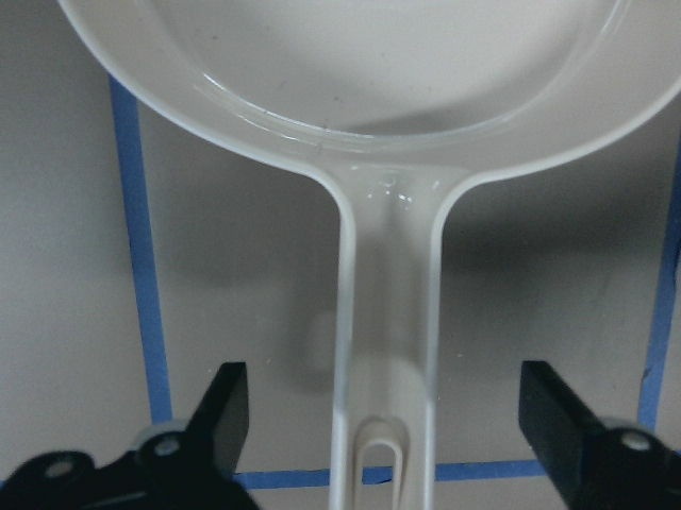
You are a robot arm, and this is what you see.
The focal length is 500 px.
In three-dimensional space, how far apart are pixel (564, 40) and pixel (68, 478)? 21.8 centimetres
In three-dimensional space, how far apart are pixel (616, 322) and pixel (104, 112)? 24.5 centimetres
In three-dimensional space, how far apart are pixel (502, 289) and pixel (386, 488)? 11.5 centimetres
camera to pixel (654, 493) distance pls 7.7 centimetres
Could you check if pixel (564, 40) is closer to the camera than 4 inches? No
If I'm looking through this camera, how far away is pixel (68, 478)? 9.3 centimetres
